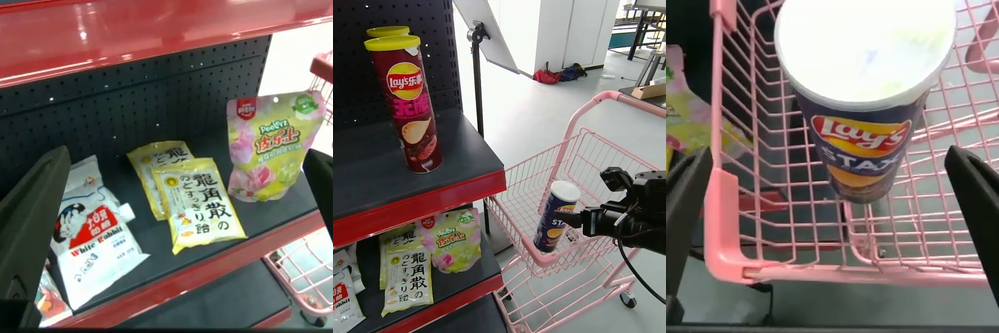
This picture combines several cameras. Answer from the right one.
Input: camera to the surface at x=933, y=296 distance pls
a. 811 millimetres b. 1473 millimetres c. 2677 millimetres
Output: a
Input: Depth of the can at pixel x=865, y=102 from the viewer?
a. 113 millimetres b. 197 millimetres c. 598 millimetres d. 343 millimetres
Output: a
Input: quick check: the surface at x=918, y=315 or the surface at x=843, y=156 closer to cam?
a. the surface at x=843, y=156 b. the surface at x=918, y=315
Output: a
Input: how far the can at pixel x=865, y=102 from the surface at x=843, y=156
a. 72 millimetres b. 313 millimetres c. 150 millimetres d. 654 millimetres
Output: a
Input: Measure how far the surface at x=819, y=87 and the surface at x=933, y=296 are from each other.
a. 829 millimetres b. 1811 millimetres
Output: a
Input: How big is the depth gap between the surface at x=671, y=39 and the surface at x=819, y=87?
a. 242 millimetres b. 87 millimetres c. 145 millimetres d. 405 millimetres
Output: d
